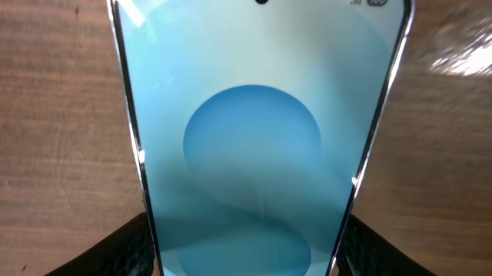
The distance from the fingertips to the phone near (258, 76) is 5.9 cm.
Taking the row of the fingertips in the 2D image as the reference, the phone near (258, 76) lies above it.
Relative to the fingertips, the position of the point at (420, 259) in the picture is lower.
